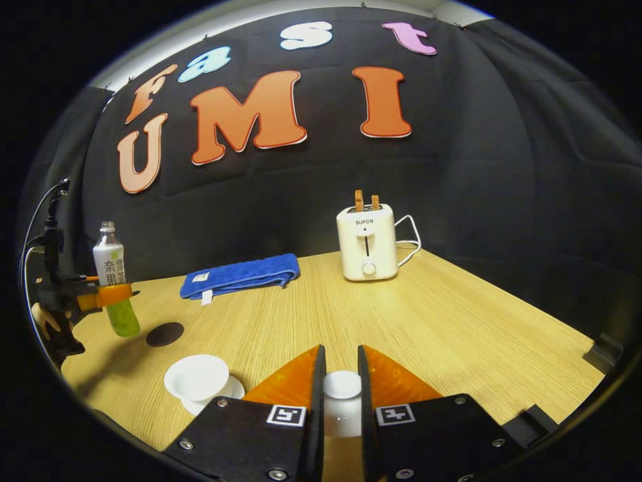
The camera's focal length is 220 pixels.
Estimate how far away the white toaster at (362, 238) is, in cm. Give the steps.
Physical span: about 12.9 cm
Edge pixels: (339, 241), (395, 236)
Span in the image = sqrt((395 - 339)^2 + (241 - 236)^2) = 56 px
Depth = focal length * physical span / span in the image = 220 * 12.9 / 56 = 50.7 cm
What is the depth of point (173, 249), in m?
0.689
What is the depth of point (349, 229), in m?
0.495
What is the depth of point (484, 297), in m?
0.337
